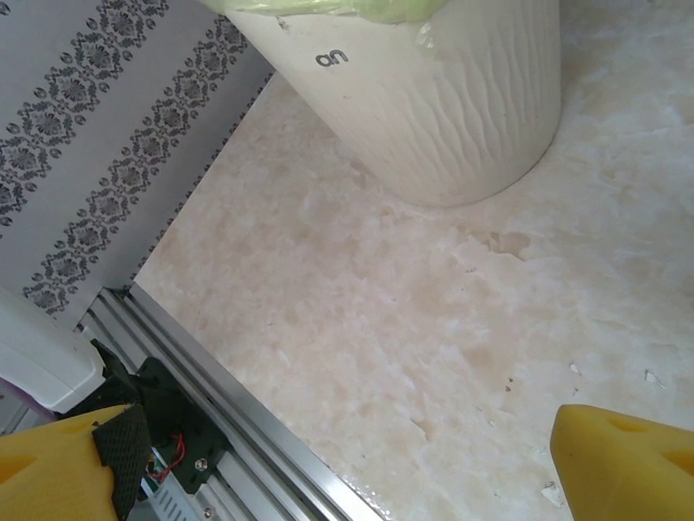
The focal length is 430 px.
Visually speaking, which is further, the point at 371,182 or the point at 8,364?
the point at 371,182

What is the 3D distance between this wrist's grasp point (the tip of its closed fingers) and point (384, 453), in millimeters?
332

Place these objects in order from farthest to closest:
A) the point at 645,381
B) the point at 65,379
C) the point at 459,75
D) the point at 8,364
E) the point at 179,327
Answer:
the point at 179,327, the point at 65,379, the point at 8,364, the point at 645,381, the point at 459,75

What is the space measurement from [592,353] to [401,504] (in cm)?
20.6

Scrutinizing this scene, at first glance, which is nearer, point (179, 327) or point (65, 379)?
point (65, 379)

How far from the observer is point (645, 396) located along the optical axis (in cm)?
31.6

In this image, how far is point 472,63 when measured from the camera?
28.9cm

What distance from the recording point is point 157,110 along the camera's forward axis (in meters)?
0.69

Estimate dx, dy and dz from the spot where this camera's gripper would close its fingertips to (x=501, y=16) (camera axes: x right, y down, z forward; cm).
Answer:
(9.7, -19.3, 17.5)

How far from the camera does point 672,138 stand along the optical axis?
380 millimetres

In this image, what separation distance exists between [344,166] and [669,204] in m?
0.36

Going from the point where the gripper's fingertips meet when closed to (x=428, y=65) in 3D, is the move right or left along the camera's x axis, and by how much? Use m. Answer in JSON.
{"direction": "right", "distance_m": 0.054}

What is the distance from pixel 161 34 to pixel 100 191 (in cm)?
26.2

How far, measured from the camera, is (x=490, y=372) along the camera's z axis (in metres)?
0.38

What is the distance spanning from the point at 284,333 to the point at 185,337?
173mm

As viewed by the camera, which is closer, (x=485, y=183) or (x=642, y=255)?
(x=642, y=255)

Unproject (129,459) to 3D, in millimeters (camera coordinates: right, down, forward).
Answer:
(-45, 40, 87)

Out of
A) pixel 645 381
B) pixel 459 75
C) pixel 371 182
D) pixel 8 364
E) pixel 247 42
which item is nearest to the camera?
pixel 459 75

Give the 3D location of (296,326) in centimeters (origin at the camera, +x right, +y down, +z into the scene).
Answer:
(-5.9, 7.1, 50.0)

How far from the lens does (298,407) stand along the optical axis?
0.46m

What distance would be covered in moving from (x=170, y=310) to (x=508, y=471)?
0.49m

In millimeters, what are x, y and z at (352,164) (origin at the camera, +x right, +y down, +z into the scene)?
(7, -132, 560)

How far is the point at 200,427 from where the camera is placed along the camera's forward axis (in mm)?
495

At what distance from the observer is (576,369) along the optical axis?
345 millimetres

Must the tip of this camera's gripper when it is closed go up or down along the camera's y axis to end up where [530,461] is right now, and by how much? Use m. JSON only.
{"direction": "down", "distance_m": 0.121}

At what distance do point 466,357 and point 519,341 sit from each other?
49 mm

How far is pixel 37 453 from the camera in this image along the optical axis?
0.229ft
